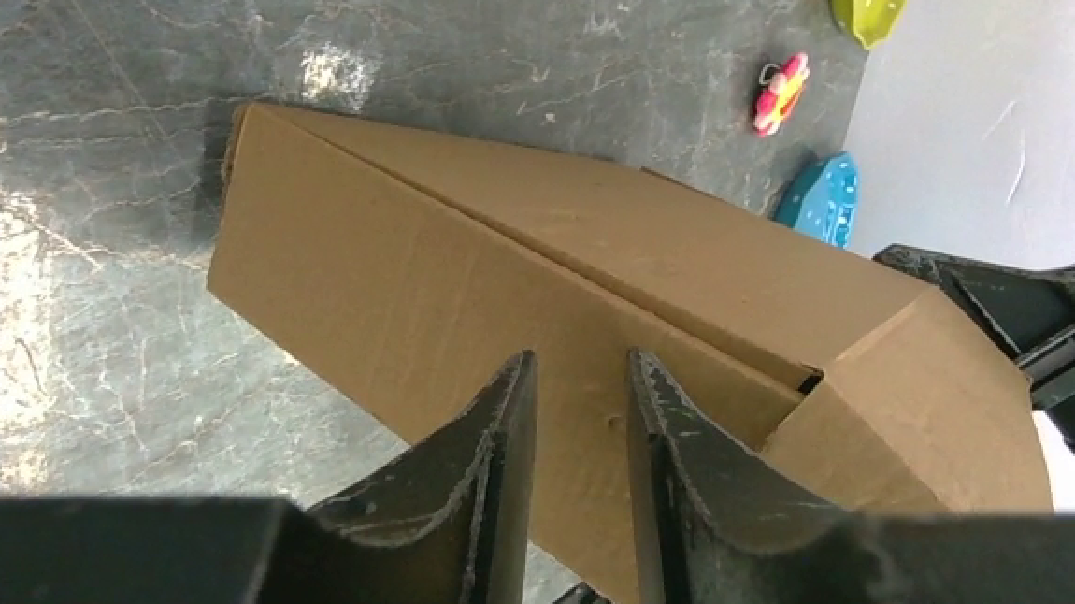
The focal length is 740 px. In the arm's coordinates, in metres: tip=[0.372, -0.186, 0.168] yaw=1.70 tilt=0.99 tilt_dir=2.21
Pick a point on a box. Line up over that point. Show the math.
Box: at (401, 257)
Spot straight below the gripper: (193, 190)
Offset right in the image: about 0.010 m
Offset up in the image: about -0.002 m
Image right, in the arm's axes = (cos(yaw), sin(yaw)) = (cos(1.70), sin(1.70)) = (-0.129, 0.992)
Image up, in the arm's axes = (-sin(yaw), cos(yaw)) = (-0.992, -0.129)
Move = offset right * image right + offset up * image up = 0.010 * (-0.129, 0.992) + (-0.002) * (-0.992, -0.129) = (0.001, 0.010) m
Target = tip + move = (0.372, -0.186) + (0.001, 0.010) = (0.373, -0.176) m
Length of the move = sqrt(0.001^2 + 0.010^2) = 0.010 m
Lined up to begin with (within 0.02 m)? 0.010 < 0.02, so yes
